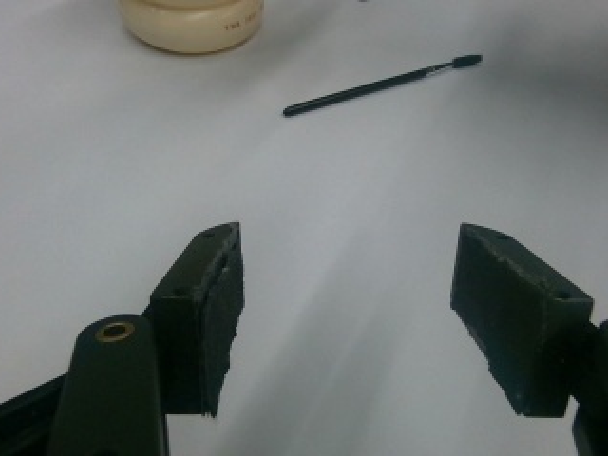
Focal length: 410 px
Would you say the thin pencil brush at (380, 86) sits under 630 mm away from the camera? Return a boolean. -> true
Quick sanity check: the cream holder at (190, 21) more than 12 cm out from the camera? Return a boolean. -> true
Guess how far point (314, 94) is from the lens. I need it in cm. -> 27.6 cm
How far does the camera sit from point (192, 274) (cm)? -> 7.7 cm
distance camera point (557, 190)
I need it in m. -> 0.243 m
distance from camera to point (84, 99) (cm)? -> 25.5 cm
